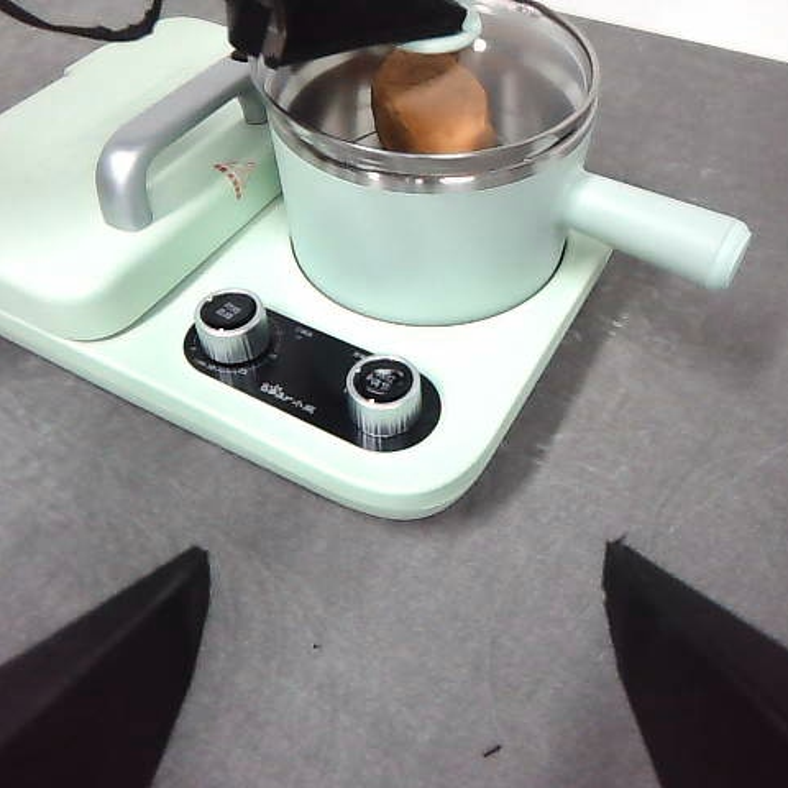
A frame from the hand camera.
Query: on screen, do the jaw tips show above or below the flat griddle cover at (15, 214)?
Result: The jaw tips appear below the flat griddle cover at (15, 214) in the photo.
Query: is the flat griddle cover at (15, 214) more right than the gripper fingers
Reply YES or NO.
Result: NO
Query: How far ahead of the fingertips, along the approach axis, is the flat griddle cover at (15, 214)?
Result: Around 278 millimeters forward.
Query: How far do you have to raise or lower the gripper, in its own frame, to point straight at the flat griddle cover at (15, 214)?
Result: Target offset 20 millimeters up.
